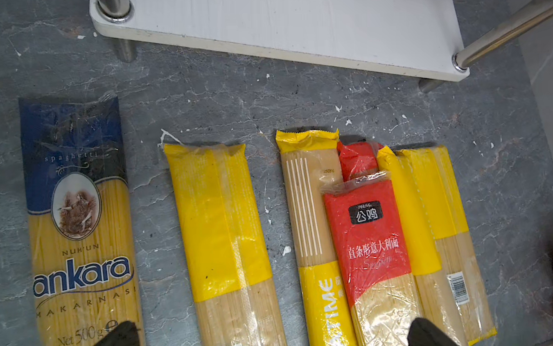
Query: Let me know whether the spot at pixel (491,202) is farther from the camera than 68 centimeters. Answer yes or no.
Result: No.
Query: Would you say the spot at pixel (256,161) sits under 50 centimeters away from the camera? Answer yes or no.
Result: Yes.
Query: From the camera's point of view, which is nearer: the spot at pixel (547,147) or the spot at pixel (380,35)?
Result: The spot at pixel (380,35).
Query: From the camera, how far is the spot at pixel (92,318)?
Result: 22.6 centimeters.
